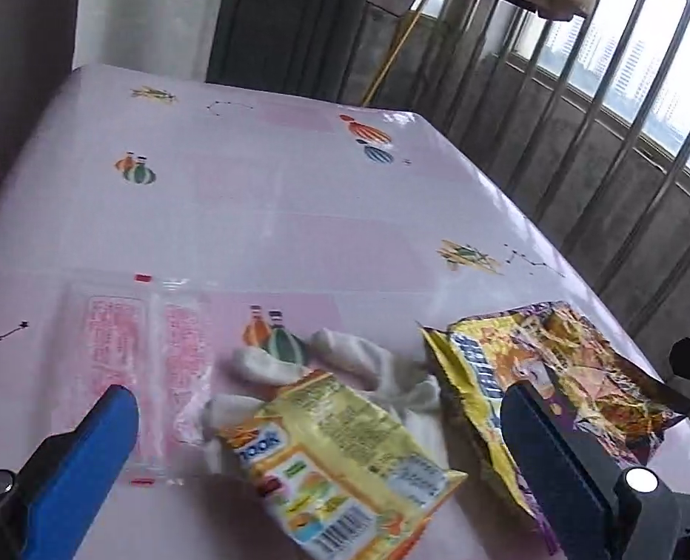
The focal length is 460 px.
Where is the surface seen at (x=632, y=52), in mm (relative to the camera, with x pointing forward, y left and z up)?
(883, -747, 571)

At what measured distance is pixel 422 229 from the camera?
1.452 feet

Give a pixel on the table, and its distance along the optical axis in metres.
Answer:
(245,223), 0.359 metres

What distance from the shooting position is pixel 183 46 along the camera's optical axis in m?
0.759

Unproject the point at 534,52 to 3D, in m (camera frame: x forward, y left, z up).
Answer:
(1.201, -0.599, 0.702)

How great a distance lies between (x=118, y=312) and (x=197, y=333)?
0.050m

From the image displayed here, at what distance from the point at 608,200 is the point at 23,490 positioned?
1253 mm

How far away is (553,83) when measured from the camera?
1.161 meters

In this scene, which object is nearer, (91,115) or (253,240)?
(253,240)

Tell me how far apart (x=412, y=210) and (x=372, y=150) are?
13.6 cm

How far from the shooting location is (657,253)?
914 mm

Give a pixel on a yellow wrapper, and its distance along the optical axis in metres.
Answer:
[356, 496], 0.181 metres

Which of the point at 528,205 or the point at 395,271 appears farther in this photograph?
the point at 528,205

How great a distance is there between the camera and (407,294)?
35.4 centimetres

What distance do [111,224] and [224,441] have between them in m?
0.199

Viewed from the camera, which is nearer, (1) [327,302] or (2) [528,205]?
(1) [327,302]

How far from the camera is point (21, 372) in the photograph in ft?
0.629

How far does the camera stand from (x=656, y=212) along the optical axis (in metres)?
0.897

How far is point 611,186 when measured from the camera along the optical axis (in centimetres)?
102.1
